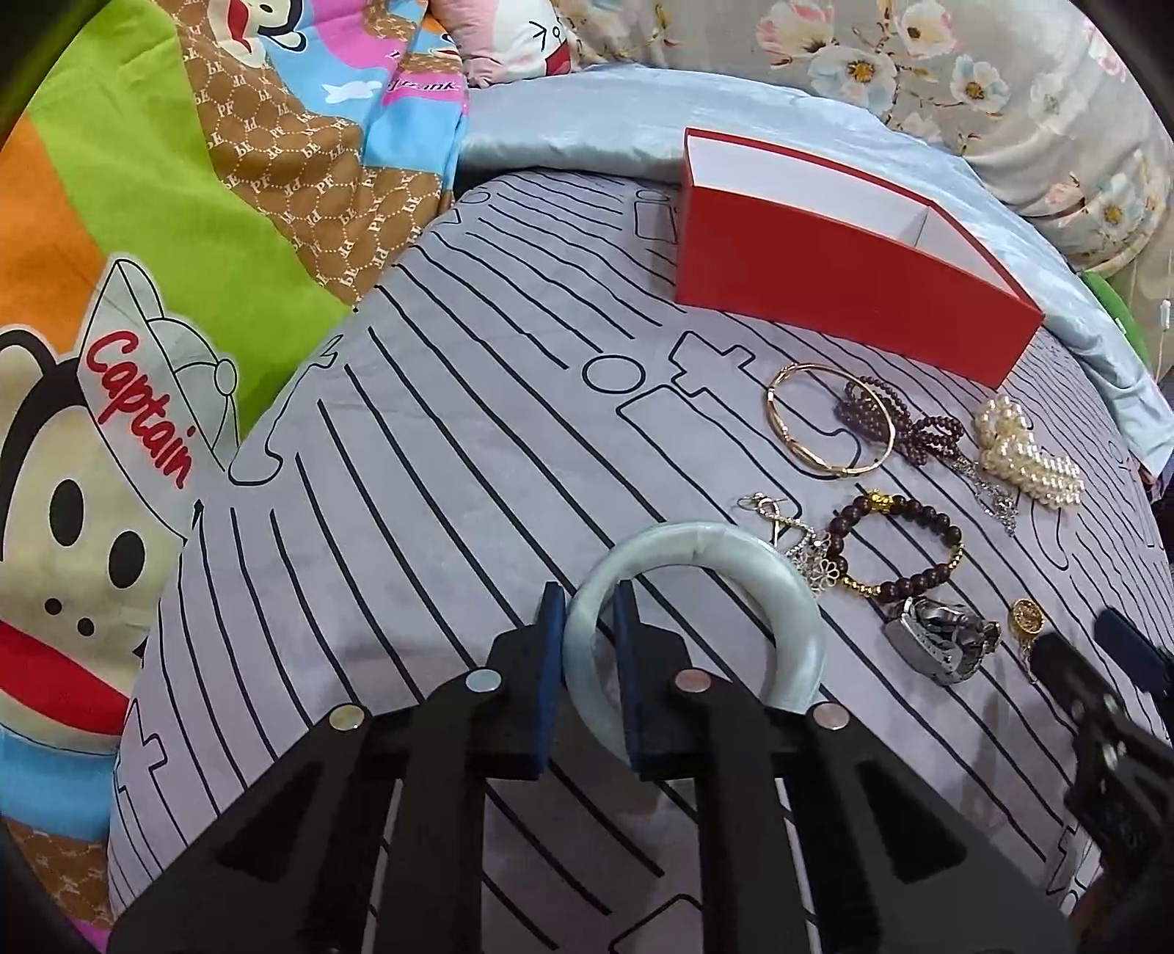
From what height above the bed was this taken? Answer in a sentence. It's 128mm up.
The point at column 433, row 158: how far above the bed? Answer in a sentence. Its height is 24mm.
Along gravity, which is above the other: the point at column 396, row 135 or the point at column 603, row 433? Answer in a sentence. It's the point at column 396, row 135.
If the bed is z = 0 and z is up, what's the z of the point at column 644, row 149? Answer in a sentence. It's 32mm up.
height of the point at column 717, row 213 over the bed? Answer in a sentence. Its height is 54mm.
